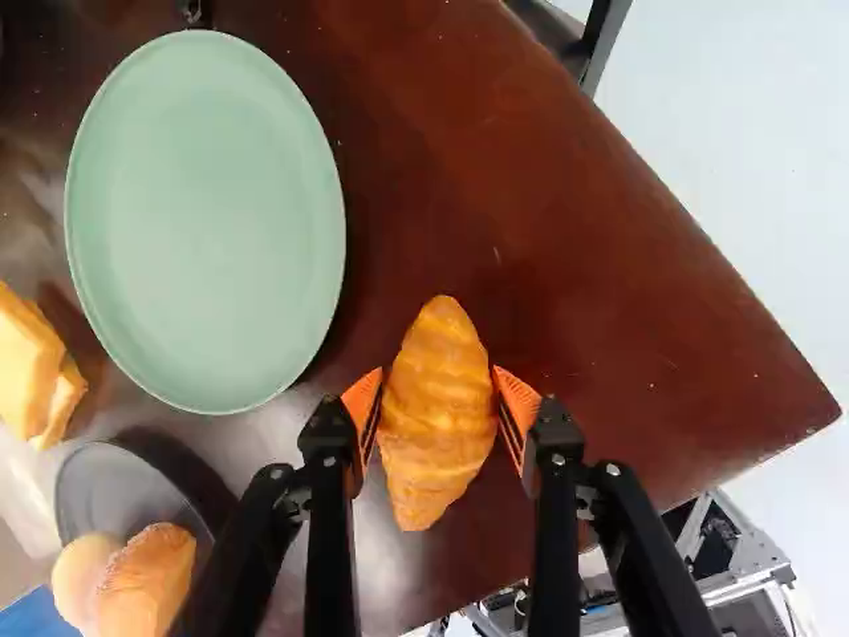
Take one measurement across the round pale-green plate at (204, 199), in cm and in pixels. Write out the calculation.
Physical size ≈ 25.3 cm
Edges: (204, 31), (204, 414)
Size in the image = 414 − 31 = 383 px
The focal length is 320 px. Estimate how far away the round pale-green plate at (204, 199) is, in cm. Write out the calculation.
Distance from the camera = focal length × physical size ÷ size in the image = 320 × 25.3 ÷ 383 = 21.1 cm
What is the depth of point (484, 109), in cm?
17.2
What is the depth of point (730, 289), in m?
0.155
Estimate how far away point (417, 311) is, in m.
0.199
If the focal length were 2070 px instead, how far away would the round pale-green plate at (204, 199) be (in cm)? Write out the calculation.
Distance from the camera = focal length × physical size ÷ size in the image = 2070 × 25.3 ÷ 383 = 136.7 cm
